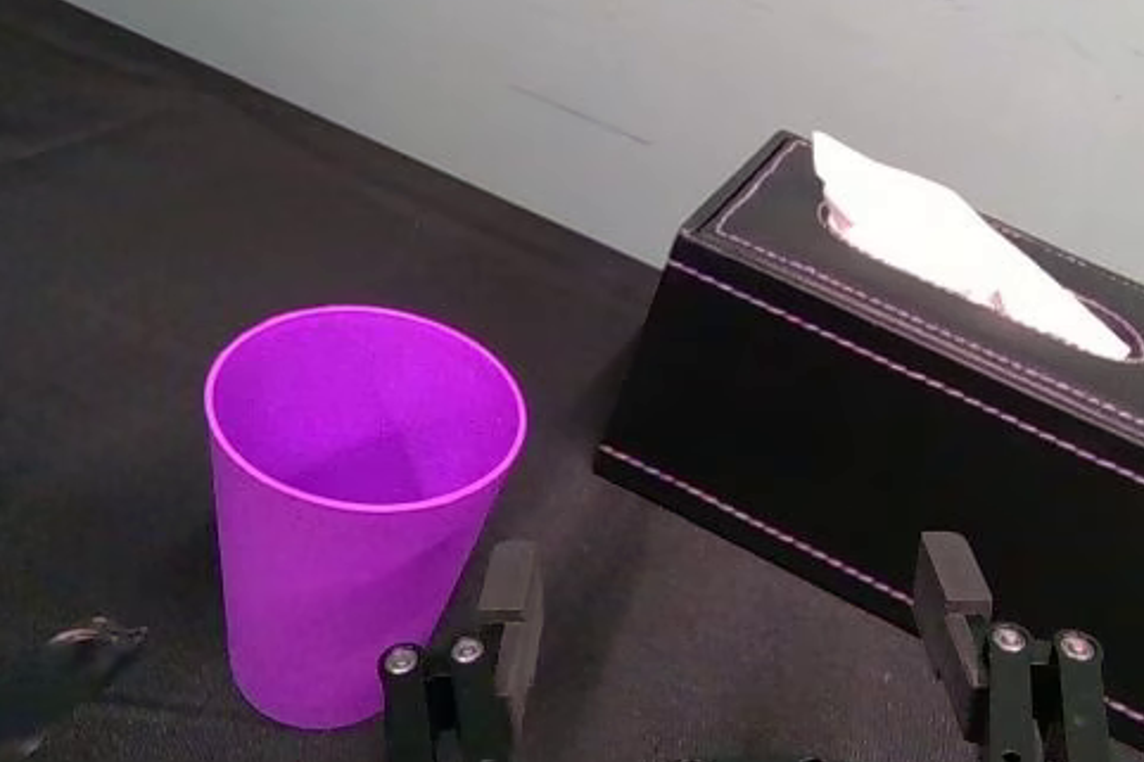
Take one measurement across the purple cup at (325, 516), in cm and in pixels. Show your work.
Real size ≈ 5.4 cm
Endpoints: (219, 527), (493, 501)
Size in the image = √((493 − 219)² + (527 − 501)²) = 275 px
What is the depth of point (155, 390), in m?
0.284
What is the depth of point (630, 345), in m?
0.384
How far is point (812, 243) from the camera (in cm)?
28.9
